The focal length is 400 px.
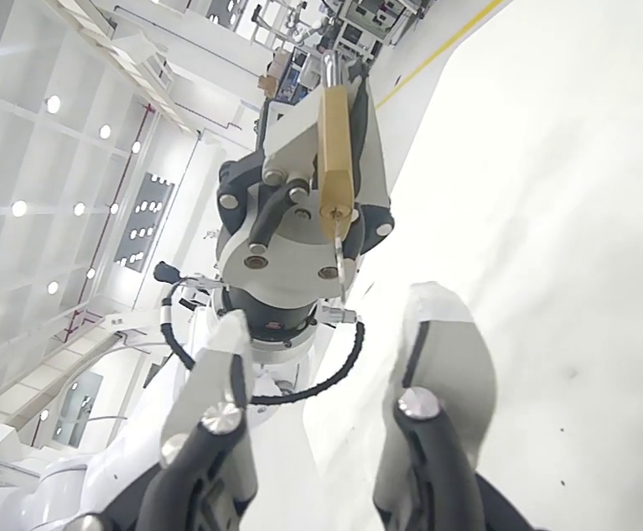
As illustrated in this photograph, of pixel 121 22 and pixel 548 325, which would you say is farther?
pixel 121 22

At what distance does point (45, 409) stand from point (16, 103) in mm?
4260

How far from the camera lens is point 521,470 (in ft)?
0.721

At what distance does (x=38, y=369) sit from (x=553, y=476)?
737.3 centimetres

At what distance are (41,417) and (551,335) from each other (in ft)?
23.685

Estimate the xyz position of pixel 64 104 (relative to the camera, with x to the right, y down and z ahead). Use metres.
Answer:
(-3.316, -2.130, 5.056)

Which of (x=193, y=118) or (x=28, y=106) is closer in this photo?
(x=28, y=106)

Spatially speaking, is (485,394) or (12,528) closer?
(485,394)

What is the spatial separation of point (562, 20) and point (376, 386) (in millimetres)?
375

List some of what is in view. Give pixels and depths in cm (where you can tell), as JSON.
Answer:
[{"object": "padlock", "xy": [334, 143], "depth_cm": 15.5}, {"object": "silver key", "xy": [339, 247]}]

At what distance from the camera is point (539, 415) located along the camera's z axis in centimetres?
22.6

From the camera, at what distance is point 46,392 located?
5.517 meters

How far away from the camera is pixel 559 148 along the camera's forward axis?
313mm

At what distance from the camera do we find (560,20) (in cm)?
38.2

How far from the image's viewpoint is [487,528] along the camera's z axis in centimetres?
8.2

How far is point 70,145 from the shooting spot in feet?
17.373

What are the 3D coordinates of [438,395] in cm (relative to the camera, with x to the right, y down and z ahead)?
(3.0, 3.2, 10.2)

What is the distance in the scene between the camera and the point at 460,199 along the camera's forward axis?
430mm
